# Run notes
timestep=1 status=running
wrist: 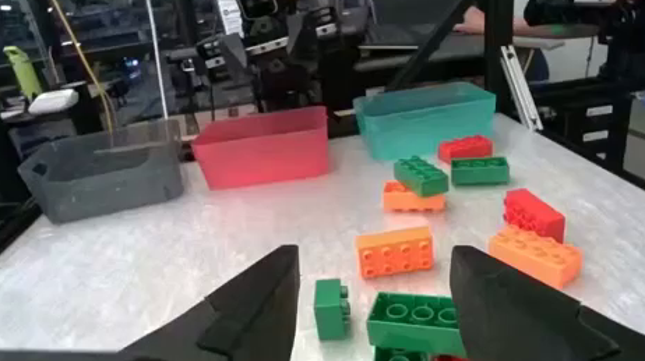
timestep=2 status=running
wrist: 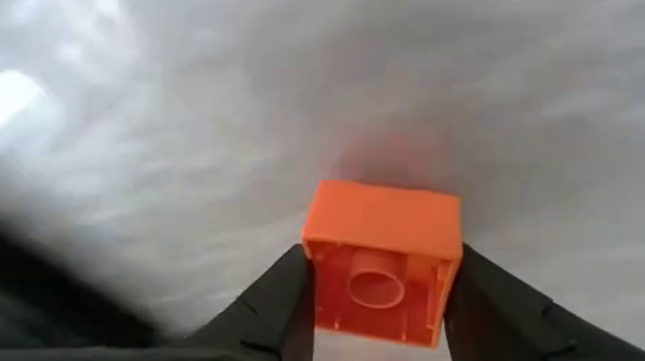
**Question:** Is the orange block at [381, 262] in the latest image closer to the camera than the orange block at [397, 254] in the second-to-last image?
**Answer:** yes

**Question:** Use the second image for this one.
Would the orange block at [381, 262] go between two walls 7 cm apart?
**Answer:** yes

